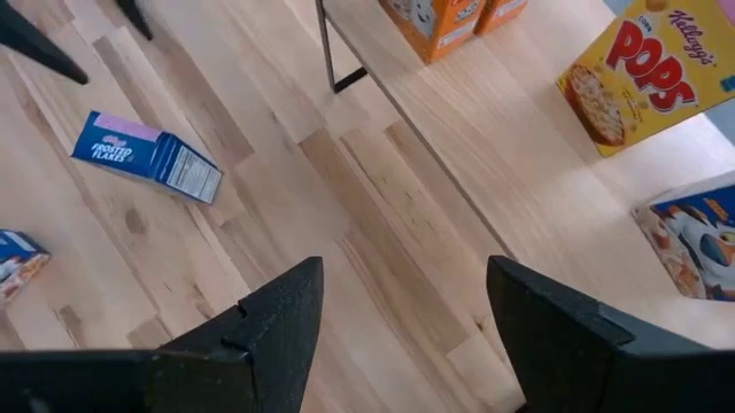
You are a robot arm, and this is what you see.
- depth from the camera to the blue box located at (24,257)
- Around 37.2 centimetres.
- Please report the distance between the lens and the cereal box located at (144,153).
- Around 29.7 centimetres.
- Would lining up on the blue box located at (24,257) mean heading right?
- No.
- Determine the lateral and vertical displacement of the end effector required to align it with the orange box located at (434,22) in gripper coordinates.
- 2.9 centimetres right, 8.4 centimetres up.
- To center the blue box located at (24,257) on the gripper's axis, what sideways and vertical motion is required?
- 36.4 centimetres left, 12.3 centimetres down.
